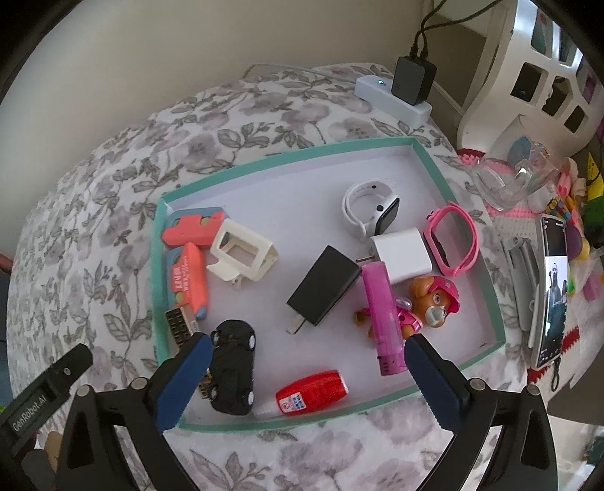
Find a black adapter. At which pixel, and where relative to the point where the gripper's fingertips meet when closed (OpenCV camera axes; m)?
[414,80], offset (0.135, -0.270, 0.068)

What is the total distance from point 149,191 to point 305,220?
0.225m

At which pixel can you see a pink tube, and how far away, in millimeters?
(381, 314), 151 millimeters

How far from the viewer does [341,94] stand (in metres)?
0.288

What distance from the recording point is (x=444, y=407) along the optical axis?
0.202ft

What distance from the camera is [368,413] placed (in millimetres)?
161

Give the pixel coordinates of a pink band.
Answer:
(453, 242)

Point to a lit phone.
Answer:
(551, 287)

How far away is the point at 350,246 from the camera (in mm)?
206

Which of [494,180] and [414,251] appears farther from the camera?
[494,180]

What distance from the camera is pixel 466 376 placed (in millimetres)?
160

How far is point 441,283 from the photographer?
0.505 ft

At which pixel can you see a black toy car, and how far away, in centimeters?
(232, 372), 15.4 centimeters

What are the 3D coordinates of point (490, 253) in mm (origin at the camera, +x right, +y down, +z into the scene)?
(201, -14, 195)

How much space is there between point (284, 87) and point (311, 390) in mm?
420

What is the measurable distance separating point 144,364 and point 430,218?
32.1cm

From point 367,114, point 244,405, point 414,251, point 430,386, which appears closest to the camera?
point 430,386

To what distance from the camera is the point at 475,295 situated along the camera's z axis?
0.582ft

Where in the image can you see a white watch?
[372,208]

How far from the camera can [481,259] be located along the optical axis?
16.6 cm

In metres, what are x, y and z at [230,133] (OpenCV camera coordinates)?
(-0.105, -0.184, 0.272)

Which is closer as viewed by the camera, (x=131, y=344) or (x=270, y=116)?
(x=131, y=344)

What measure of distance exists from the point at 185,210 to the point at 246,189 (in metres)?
0.070
